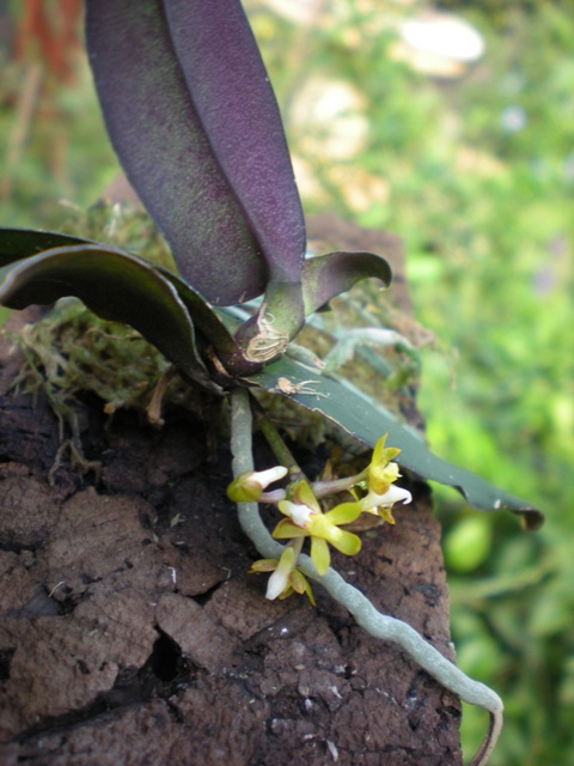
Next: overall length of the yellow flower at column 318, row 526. From one end to the other, the yellow flower at column 318, row 526 is roughly 0.5 inches.
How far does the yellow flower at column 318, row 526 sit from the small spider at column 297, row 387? distance from the small spider at column 297, row 387 to the yellow flower at column 318, row 526 is roughly 0.9 inches
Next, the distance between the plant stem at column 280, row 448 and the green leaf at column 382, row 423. In the real scene, the plant stem at column 280, row 448 and the green leaf at column 382, row 423 are separated by 0.7 inches, point to point.
